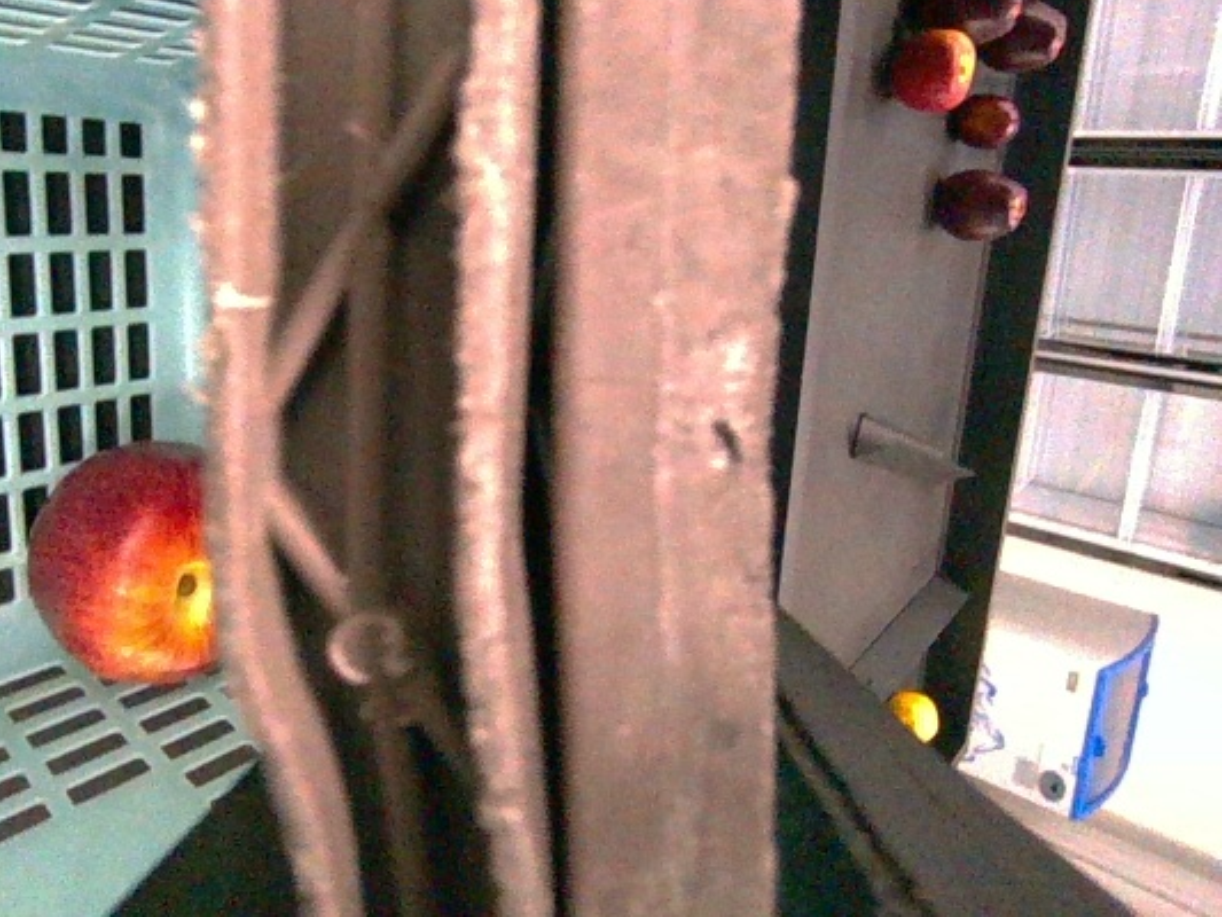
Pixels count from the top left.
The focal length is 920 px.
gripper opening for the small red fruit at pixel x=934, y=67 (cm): 7.1
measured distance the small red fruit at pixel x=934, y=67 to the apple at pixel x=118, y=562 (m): 0.822
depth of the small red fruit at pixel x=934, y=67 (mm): 827
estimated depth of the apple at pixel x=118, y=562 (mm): 297
